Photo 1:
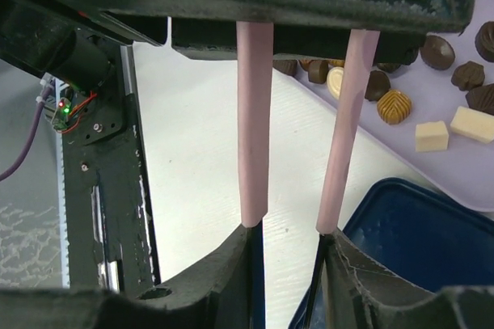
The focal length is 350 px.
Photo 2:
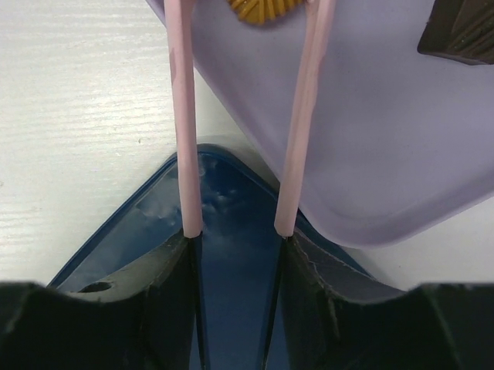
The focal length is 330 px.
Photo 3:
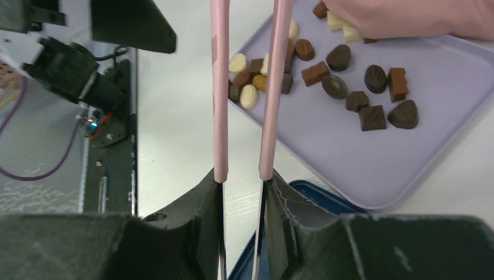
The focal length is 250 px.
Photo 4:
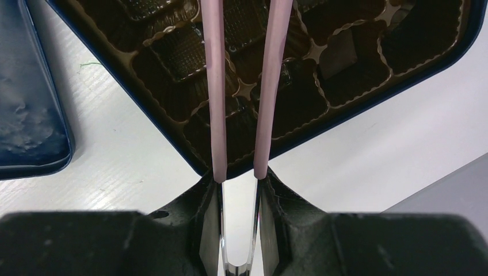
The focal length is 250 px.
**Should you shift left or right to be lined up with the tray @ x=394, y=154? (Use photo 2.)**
It's right for the tray @ x=394, y=154.

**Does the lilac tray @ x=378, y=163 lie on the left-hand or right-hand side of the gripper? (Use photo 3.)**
Confirmed: right.

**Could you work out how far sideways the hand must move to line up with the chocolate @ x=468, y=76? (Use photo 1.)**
Roughly 158 millimeters right for the chocolate @ x=468, y=76.

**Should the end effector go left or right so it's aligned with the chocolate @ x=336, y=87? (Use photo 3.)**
I'm going with right.

